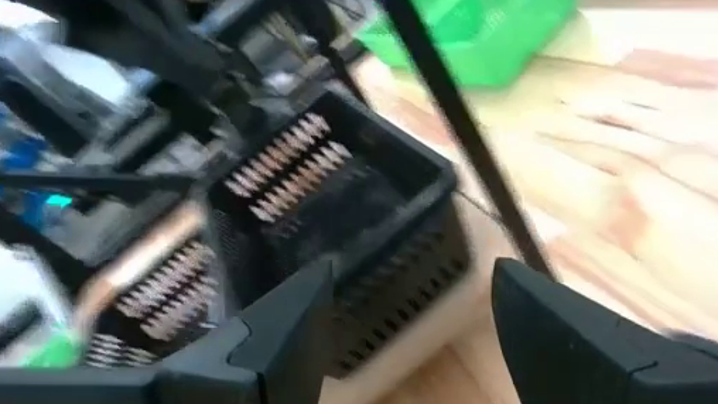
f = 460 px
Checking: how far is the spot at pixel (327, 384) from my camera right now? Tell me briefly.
The depth is 0.232 m.

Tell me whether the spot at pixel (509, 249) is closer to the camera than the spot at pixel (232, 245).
yes

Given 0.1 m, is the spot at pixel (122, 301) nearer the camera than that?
no

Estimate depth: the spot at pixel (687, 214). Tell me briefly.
About 0.237 m.

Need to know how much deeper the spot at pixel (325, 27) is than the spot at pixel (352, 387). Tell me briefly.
Approximately 0.118 m.

